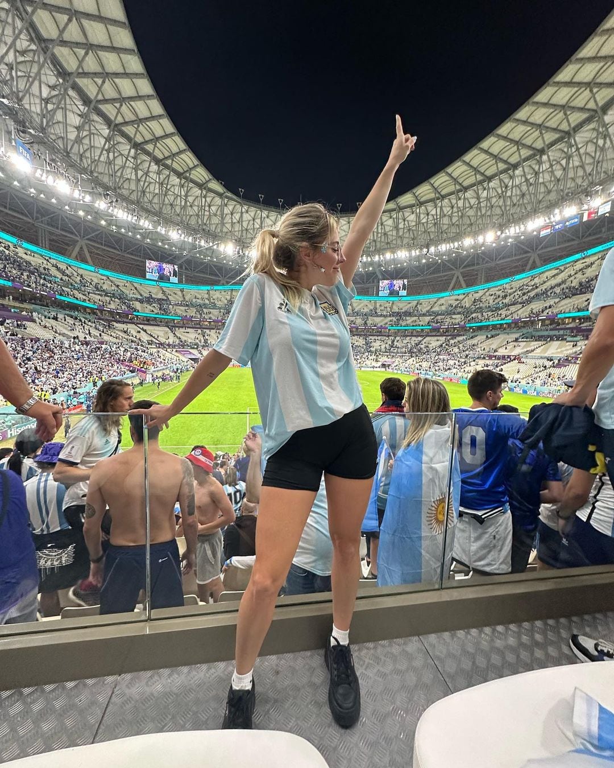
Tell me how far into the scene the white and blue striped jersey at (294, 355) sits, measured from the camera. 50.8 in
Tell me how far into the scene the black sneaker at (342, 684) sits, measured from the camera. 54.5 in
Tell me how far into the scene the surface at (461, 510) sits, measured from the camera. 79.1 in
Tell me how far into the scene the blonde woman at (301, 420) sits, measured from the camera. 50.2 in
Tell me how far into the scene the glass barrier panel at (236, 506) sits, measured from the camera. 75.9 in
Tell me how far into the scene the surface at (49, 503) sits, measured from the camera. 61.1 in
